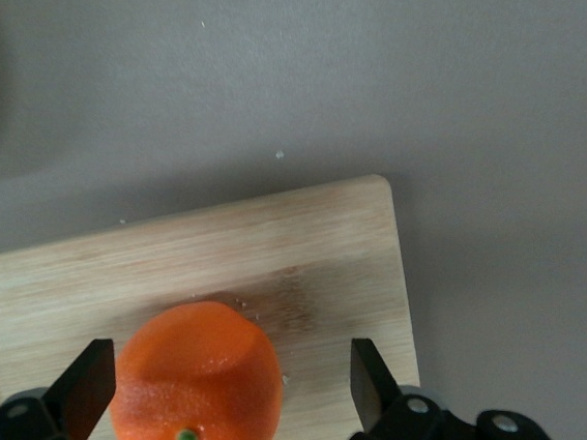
> gripper to the orange located at (227, 362) move?? left right up down fwd back
Roughly is fine.
left: 2 mm; down: 4 mm; back: 5 mm
